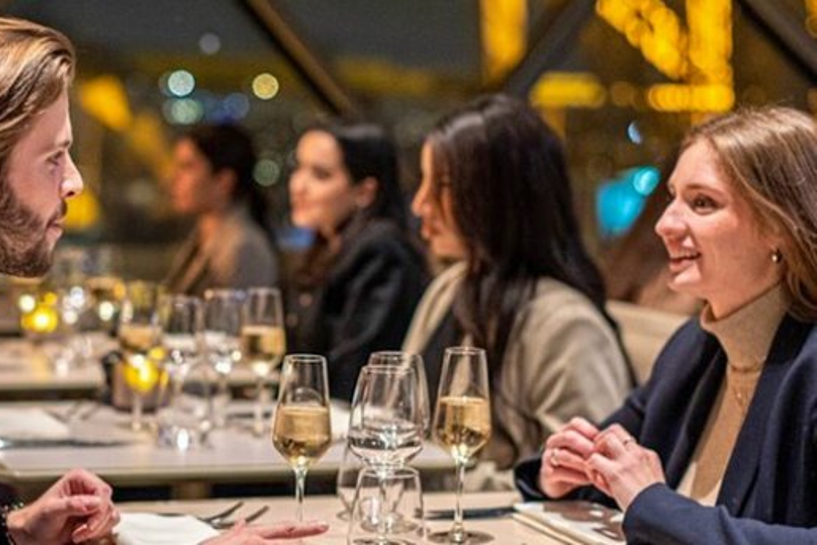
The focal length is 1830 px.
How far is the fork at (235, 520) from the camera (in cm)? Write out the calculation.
Edges: (211, 524), (270, 507)
Actual size ~ 9.5 cm
Size in the image = sqrt((270 - 211)**2 + (524 - 507)**2) = 61 px
Distance from the camera = focal length * actual size / size in the image = 1830 * 9.5 / 61 = 285.0 cm
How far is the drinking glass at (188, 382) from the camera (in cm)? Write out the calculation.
Edges: (185, 295), (185, 451)
Actual size ~ 33.5 cm
Size in the image = 451 - 295 = 156 px
Distance from the camera = focal length * actual size / size in the image = 1830 * 33.5 / 156 = 393.0 cm
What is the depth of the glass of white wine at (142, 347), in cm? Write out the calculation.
Edges: (137, 281), (140, 430)
Actual size ~ 32.5 cm
Size in the image = sqrt((140 - 137)**2 + (430 - 281)**2) = 149 px
Distance from the camera = focal length * actual size / size in the image = 1830 * 32.5 / 149 = 399.2 cm
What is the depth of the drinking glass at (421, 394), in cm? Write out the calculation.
Edges: (368, 358), (427, 435)
Actual size ~ 14.2 cm
Size in the image = sqrt((427 - 368)**2 + (435 - 358)**2) = 97 px
Distance from the camera = focal length * actual size / size in the image = 1830 * 14.2 / 97 = 267.9 cm
